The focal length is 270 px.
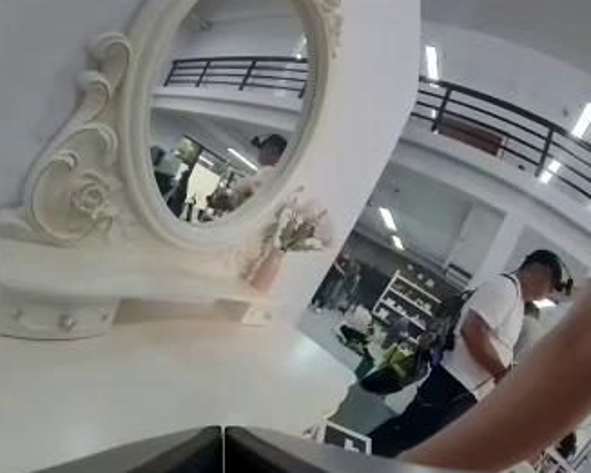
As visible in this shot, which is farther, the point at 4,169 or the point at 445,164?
the point at 445,164

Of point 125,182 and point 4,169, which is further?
point 125,182

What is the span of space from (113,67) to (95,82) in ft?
0.108

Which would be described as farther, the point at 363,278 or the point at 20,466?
the point at 363,278

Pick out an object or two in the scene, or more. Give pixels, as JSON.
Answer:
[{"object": "oval mirror", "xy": [238, 104]}]

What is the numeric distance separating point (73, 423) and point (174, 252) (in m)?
0.388

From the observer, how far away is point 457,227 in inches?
158.62

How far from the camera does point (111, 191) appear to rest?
37.1 cm

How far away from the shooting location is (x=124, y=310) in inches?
16.98

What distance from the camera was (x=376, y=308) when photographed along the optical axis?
5.141 metres

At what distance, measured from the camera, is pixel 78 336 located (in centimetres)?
28.8

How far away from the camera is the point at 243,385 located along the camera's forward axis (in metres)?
0.437

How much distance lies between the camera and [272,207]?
741mm

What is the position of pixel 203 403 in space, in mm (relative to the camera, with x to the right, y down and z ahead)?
(-126, 244, 336)

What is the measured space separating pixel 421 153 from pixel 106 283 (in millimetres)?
3436

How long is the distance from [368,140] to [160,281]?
98.5cm

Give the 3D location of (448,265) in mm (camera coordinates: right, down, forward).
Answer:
(2779, 430, 4893)

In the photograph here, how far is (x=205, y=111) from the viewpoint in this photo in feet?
1.641
